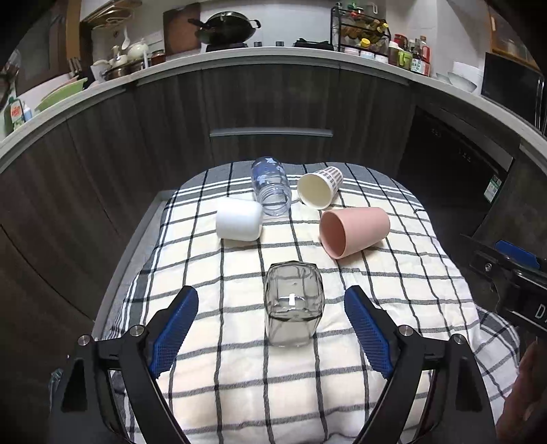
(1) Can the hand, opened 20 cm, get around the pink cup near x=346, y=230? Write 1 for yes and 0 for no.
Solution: 1
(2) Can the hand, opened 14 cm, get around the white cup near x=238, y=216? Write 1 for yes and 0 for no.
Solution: 1
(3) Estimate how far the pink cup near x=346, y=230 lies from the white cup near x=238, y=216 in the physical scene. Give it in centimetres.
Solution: Approximately 15.4 cm.
